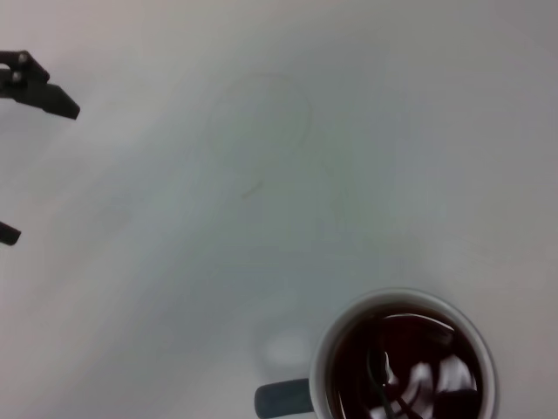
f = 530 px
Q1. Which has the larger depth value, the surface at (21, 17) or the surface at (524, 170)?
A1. surface at (21, 17)

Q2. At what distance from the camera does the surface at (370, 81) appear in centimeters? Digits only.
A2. 38.0

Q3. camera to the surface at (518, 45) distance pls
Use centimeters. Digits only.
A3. 35.9

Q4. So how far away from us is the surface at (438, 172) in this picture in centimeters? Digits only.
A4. 34.5

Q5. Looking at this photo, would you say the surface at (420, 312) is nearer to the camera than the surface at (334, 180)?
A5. Yes.

